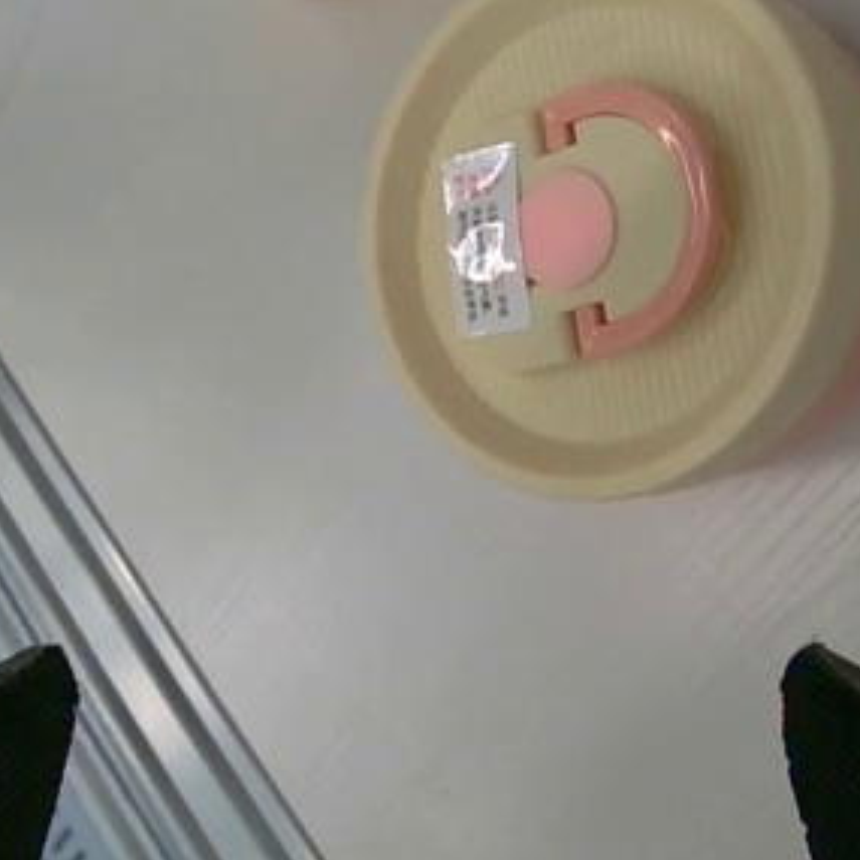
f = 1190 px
**Question:** What's the depth of the pink handle in this frame in centimeters? Round it. Number only.
**Answer:** 25

**Question:** What's the depth to the small sticker @ (481,179) in centimeters? Round it. Number only.
**Answer:** 26

**Question:** What's the span of the small sticker @ (481,179) along its longest direction in centimeters? Round it. Number only.
**Answer:** 4

